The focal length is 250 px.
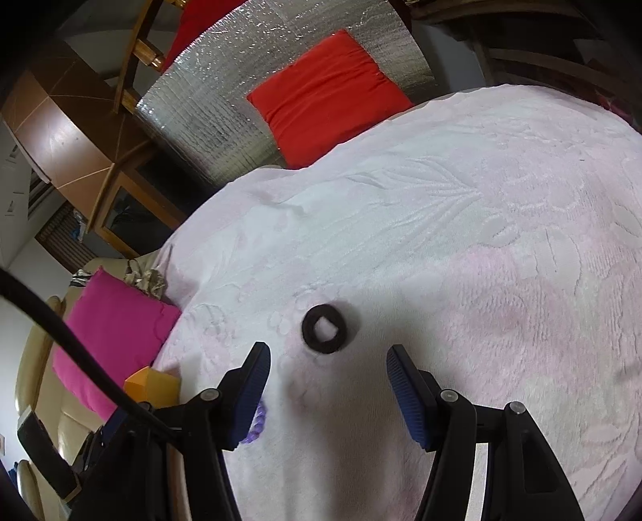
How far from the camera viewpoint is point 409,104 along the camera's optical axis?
51.9cm

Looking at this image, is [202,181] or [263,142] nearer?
[263,142]

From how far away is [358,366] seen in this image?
0.182 meters

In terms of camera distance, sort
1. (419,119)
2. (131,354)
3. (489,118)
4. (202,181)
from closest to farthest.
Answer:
(489,118) → (419,119) → (131,354) → (202,181)

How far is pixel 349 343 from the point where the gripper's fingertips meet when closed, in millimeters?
72

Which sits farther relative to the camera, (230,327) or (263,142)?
(263,142)

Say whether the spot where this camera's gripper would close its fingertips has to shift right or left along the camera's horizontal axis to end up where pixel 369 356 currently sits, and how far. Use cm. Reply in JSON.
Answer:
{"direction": "right", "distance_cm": 3.3}

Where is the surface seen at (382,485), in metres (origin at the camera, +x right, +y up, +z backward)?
(0.038, -0.134, -0.118)

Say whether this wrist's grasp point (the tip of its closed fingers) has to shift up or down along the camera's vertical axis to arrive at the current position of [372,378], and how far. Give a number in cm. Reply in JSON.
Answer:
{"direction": "down", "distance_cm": 3.5}

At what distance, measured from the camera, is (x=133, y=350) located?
429mm

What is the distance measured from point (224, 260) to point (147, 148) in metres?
0.725

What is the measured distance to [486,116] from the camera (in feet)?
0.843

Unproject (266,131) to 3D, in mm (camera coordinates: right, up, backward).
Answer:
(-220, 564, -780)

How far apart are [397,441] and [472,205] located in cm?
20.7

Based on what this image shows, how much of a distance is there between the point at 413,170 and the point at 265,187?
0.330 m

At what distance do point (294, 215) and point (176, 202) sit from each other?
2.325 feet

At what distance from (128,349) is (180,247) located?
0.302 metres

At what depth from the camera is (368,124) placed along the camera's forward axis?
54.2 centimetres

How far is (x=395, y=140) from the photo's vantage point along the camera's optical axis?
359 millimetres

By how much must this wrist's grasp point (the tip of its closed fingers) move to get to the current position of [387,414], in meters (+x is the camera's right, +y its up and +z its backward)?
(0.042, -0.054, -0.019)

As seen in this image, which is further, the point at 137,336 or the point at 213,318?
the point at 137,336

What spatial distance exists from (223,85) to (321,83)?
367 mm

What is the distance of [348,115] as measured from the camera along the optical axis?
0.543m

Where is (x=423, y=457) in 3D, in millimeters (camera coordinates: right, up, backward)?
(62, -110, -117)

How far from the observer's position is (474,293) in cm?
15.4

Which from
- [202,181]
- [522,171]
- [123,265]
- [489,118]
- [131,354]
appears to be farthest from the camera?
[202,181]

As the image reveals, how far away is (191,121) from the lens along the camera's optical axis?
689 millimetres
